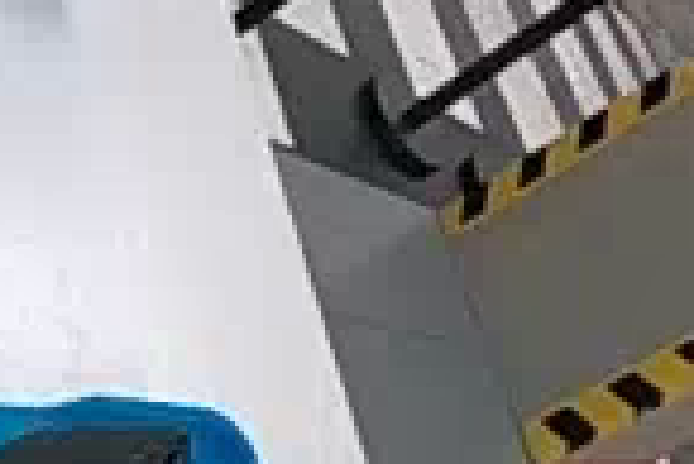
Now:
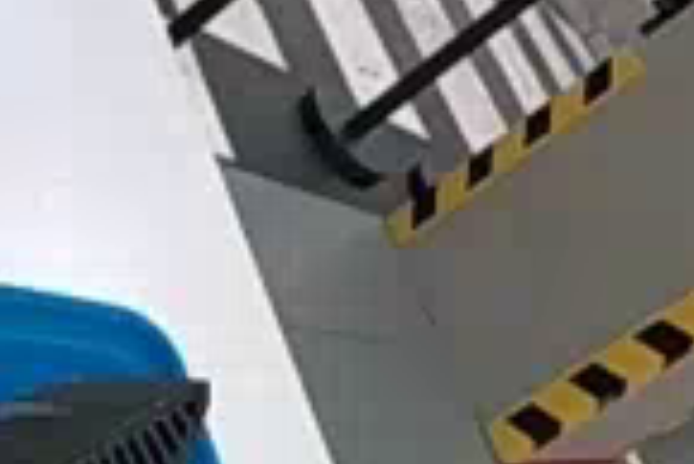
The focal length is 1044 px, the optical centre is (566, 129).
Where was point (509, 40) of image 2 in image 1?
[571, 39]
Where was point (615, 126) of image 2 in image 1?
[671, 137]
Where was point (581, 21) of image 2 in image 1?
[640, 12]
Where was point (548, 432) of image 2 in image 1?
[582, 436]
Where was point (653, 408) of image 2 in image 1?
[689, 419]
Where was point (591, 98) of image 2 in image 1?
[647, 106]
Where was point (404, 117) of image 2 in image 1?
[461, 109]
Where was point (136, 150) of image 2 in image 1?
[216, 205]
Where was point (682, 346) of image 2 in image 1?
out of view
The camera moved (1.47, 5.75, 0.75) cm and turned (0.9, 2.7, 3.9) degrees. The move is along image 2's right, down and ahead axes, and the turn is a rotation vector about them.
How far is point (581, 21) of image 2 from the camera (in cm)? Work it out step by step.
In image 1: (640, 12)
Lens distortion: small
Corrected for the turn = (640, 12) rotated by (-0.9, -2.7, -3.9) degrees = (583, 26)
Disparity in y = 26 − 21 = 5 px, too small to triangulate
Estimated depth ≈ 810.5 cm
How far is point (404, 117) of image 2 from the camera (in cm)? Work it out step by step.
In image 1: (461, 109)
Lens distortion: small
Corrected for the turn = (461, 109) rotated by (-0.9, -2.7, -3.9) degrees = (411, 134)
Disparity in y = 134 − 117 = 17 px
Pixels from centre = 134 − 129 = 5 px
Depth = (focal length × move down − pixels from centre × move ahead) ÷ disparity = (1044 × 5.75 − 5 × 0.75) ÷ 17 = (6003 − 3.75) ÷ 17 = 5999.25 ÷ 17 = 352.9 cm
